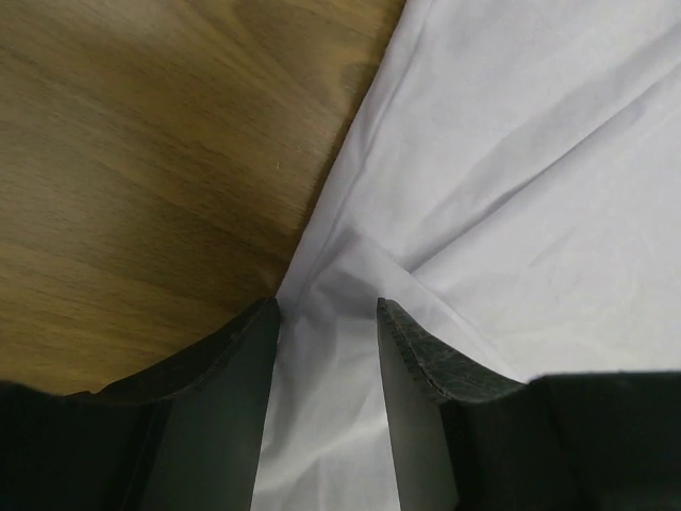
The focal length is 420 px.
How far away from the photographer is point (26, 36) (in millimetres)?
103

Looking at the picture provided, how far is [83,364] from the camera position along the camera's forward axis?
0.14 m

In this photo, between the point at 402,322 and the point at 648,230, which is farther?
the point at 648,230

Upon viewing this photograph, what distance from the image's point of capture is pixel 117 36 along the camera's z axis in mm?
109

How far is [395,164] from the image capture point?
0.15 meters

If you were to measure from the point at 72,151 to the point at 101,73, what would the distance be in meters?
0.02

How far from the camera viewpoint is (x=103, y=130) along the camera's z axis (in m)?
0.12

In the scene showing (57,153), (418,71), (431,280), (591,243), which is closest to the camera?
(57,153)

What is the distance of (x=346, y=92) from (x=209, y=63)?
0.138 ft

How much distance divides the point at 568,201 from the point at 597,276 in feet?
0.17

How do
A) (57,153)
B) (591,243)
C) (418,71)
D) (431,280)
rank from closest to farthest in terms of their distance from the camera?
(57,153) → (418,71) → (431,280) → (591,243)

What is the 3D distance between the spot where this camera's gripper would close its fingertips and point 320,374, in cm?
3.5

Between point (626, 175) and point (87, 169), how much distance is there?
212 mm

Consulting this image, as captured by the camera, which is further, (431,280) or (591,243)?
(591,243)

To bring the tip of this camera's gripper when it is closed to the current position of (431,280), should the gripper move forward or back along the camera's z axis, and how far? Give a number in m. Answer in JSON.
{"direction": "forward", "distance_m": 0.023}

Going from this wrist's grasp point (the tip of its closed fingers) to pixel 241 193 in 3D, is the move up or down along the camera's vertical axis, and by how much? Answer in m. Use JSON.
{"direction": "up", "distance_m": 0.038}

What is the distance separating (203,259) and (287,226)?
0.100ft

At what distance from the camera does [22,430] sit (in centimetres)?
3.5

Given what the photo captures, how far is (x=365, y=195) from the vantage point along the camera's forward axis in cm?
14.9

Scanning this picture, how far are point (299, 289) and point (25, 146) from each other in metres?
0.09

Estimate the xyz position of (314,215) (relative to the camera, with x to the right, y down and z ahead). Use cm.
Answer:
(-1.0, -1.6, 14.6)

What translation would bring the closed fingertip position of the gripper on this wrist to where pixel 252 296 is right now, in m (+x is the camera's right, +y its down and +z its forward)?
(-0.027, -0.004, 0.002)

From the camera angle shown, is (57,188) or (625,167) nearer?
(57,188)

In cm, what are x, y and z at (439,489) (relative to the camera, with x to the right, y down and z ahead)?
(1.5, 3.4, 6.2)

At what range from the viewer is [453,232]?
0.549ft

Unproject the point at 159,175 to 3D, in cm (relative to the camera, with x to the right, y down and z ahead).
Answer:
(-5.6, -2.6, 12.5)

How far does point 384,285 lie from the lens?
0.16 metres
